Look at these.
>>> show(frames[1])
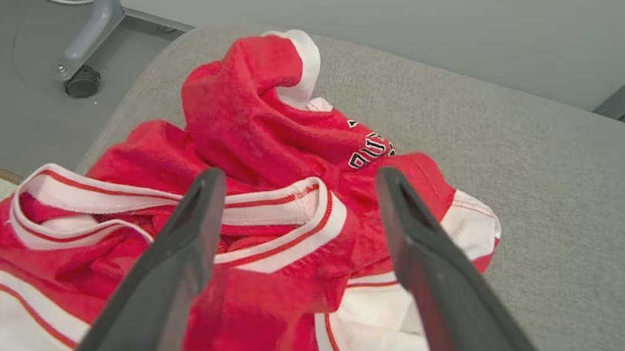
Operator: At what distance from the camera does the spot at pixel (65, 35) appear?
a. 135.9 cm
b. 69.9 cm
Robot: b
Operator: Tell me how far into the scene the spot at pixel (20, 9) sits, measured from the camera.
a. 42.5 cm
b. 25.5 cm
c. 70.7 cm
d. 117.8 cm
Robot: c
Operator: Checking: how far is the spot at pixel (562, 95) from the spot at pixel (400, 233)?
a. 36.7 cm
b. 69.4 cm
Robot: b
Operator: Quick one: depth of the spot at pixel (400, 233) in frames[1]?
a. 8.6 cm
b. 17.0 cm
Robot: a
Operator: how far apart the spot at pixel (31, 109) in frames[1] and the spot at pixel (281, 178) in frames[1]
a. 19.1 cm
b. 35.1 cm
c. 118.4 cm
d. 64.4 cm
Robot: d
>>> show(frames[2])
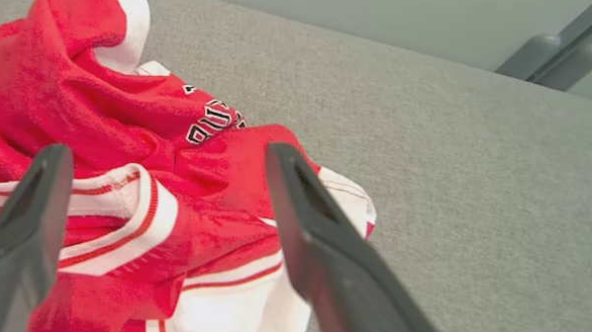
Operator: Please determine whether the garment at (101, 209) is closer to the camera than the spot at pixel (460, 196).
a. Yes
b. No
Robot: a
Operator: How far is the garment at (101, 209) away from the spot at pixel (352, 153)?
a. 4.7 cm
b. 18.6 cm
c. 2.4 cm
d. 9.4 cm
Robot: b
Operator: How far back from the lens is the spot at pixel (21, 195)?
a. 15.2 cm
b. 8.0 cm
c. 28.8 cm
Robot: b
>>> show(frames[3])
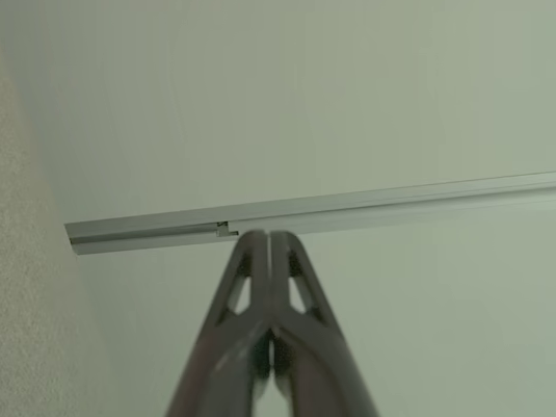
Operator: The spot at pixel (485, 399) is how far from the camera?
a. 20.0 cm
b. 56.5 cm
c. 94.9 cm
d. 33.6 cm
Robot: c
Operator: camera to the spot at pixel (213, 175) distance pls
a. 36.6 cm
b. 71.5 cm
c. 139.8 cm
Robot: b
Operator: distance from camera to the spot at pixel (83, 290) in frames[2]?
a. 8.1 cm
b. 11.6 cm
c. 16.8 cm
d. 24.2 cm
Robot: c
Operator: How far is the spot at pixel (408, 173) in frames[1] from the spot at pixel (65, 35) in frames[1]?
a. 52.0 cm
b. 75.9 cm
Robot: b
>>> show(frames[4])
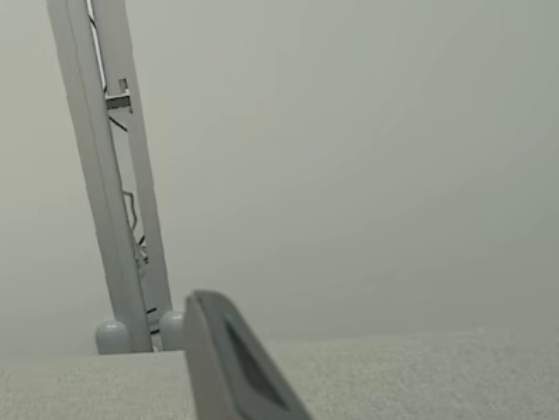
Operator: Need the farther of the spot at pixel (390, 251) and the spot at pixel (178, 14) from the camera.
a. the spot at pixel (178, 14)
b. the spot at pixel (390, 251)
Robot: b
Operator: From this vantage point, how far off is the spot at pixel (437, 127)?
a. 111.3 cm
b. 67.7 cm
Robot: b
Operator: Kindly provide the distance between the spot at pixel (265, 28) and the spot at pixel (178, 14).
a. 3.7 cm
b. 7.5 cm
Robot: b
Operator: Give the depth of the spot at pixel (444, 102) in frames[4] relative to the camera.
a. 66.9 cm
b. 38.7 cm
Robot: a
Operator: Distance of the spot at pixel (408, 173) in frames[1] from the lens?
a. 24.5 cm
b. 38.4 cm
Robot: a
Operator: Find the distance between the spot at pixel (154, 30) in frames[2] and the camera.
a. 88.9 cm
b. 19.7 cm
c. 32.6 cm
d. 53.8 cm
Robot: c
